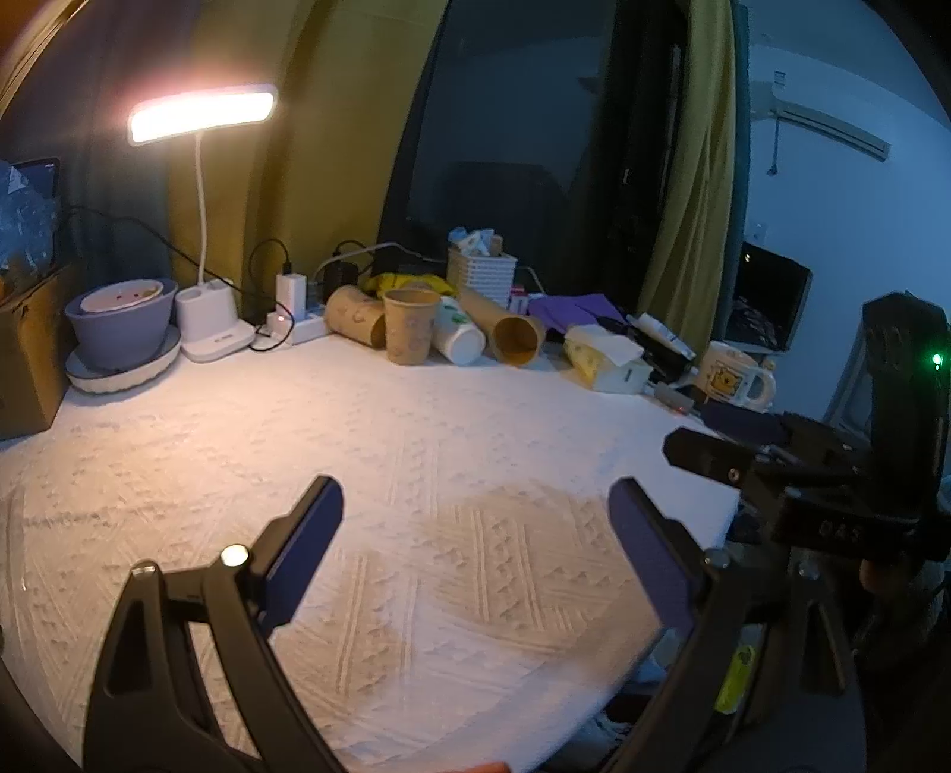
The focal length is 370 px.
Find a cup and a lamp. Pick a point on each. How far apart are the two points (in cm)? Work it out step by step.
Cup: pixel (411, 310), depth ≈ 40.9 cm
Lamp: pixel (213, 331), depth ≈ 39.3 cm
Offset across the image ≈ 27.5 cm
Depth offset = 40.9 - 39.3 = 1.6 cm
Total distance = √(offset across the image² + depth offset²) = √(27.5² + 1.6²) = 27.5 cm
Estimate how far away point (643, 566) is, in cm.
8.4
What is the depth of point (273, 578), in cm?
6.5
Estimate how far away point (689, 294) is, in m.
1.052
